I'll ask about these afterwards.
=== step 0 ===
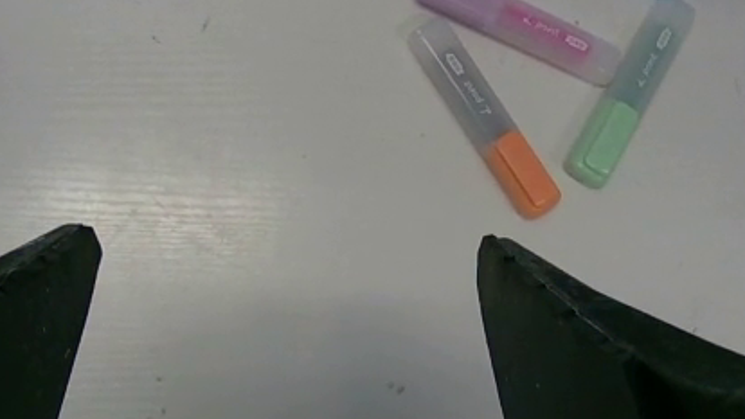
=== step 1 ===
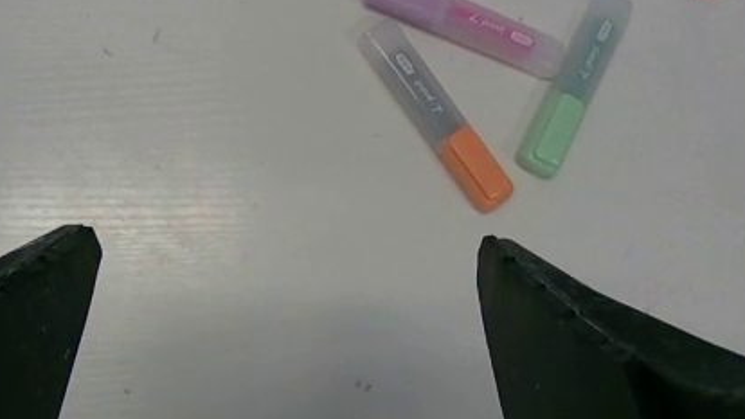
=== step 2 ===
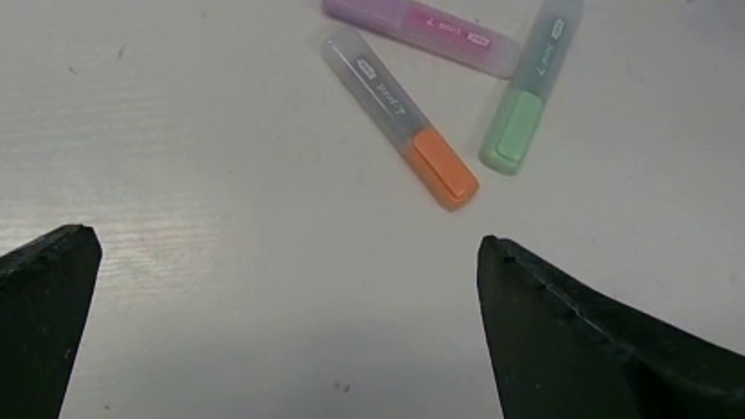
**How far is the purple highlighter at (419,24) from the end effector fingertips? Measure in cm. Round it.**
About 27 centimetres.

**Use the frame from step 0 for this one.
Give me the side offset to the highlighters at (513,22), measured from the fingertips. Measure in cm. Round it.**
11 centimetres right, more or less.

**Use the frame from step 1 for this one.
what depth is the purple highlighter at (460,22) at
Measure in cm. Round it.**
I'd say 38 centimetres.

